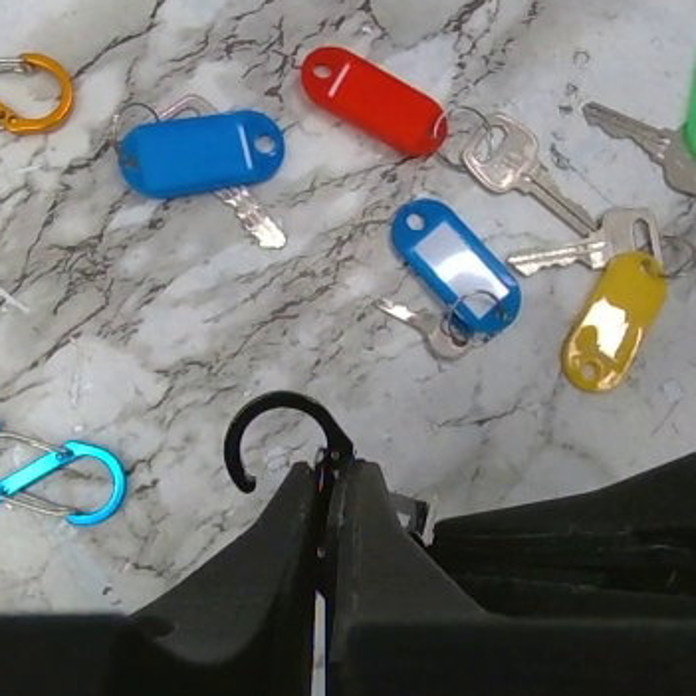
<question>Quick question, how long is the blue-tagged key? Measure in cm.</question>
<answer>4.8</answer>
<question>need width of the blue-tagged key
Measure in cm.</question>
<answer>2.2</answer>
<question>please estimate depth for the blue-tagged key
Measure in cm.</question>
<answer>22.7</answer>
